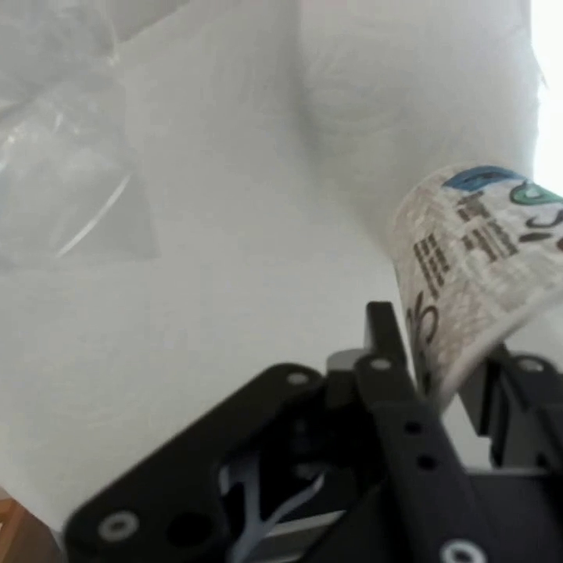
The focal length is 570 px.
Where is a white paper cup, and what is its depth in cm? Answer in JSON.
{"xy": [519, 268], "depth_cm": 13.4}
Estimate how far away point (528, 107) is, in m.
0.205
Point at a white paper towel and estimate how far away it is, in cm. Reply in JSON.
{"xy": [303, 102], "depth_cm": 19.8}
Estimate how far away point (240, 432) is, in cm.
10.3
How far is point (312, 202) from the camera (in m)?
0.216
